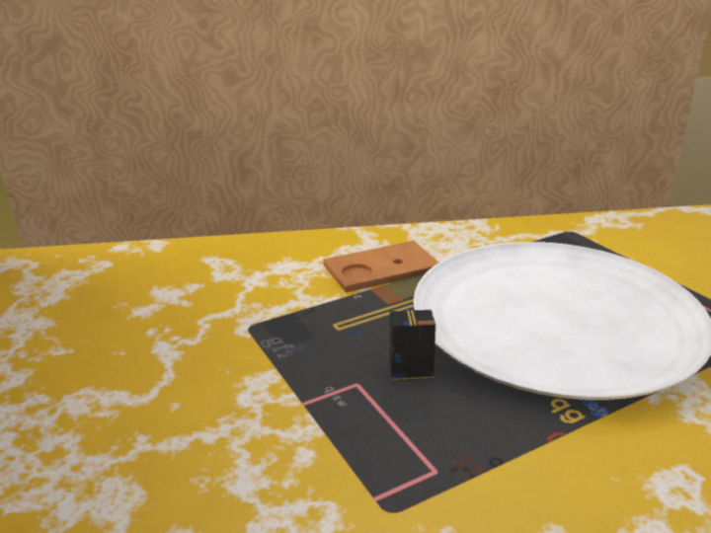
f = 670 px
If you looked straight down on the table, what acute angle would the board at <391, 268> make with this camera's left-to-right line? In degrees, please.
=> 23 deg
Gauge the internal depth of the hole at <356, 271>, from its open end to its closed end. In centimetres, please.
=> 0.5 cm
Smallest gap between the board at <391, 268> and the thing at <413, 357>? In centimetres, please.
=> 12.7 cm
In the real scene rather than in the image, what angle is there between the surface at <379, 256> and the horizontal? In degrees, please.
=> 0 deg
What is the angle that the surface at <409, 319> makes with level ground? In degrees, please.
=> 1 deg
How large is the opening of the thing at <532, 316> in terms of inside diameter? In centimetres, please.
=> 25.2 cm
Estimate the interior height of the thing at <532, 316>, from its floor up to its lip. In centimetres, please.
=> 1.5 cm
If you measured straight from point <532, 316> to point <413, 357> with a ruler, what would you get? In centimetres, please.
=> 14.6 cm
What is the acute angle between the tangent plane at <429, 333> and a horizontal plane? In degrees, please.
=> 90 deg
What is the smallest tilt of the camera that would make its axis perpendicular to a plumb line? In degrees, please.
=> 28 deg
